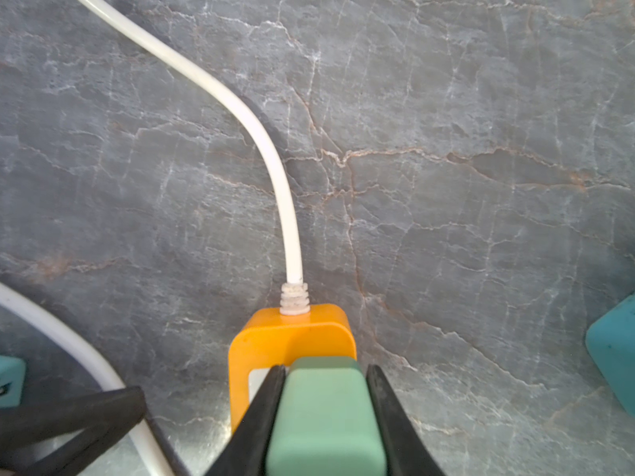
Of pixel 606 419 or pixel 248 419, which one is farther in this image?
pixel 606 419

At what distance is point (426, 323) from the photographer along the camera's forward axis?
13.4 cm

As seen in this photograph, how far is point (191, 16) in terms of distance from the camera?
13.9cm

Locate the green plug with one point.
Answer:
[326,415]

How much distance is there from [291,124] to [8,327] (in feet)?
0.55

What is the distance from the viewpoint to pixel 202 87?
0.448 ft

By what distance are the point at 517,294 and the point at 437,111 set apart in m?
0.10

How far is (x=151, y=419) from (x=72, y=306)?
0.06 meters

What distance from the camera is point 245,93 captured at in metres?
0.14

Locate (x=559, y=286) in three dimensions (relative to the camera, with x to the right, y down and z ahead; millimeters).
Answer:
(124, 23, 135)

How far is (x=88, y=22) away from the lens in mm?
139

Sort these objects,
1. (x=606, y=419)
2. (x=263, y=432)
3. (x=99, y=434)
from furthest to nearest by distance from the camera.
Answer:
1. (x=606, y=419)
2. (x=99, y=434)
3. (x=263, y=432)

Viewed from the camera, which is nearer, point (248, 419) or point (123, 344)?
point (248, 419)

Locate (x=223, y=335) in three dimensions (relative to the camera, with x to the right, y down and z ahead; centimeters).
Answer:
(-4.6, 4.4, 13.4)

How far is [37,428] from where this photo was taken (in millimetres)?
93

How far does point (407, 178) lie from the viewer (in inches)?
5.37

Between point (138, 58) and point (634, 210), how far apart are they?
26.9 cm

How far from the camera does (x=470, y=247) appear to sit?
0.444 ft
